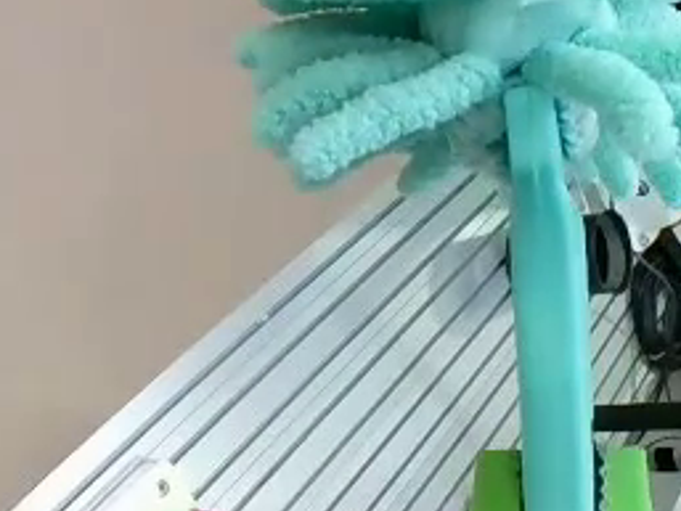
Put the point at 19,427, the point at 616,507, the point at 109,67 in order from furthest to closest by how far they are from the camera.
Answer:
the point at 109,67, the point at 19,427, the point at 616,507

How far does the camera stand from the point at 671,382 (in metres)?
1.17

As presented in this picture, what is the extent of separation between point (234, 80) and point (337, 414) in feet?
1.04

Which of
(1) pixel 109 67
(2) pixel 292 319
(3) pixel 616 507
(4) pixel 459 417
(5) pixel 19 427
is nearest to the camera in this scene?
(3) pixel 616 507

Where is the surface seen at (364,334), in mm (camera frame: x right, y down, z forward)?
(18, 63, 758)

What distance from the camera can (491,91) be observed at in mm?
124

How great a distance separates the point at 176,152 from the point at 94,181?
1.97 inches

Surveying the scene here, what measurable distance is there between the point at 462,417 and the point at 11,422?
53.1 centimetres

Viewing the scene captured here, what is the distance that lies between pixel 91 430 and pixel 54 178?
0.11 meters

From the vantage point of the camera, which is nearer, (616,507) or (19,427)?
(616,507)

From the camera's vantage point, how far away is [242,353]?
2.162 feet

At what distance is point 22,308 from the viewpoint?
15.56 inches

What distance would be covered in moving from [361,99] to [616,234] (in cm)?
85.5

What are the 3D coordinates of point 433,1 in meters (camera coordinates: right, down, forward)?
(0.011, -0.034, 0.123)

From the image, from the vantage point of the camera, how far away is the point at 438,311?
83.9 centimetres

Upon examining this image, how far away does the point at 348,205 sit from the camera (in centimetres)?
54.9

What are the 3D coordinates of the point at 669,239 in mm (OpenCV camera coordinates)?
(403, -21, 1131)

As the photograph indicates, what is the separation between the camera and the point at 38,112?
40.7cm

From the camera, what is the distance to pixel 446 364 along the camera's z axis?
83.9 centimetres

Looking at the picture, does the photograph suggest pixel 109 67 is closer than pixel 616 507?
No

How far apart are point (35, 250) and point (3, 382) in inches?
2.26

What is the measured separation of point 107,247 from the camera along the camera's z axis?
1.410 feet
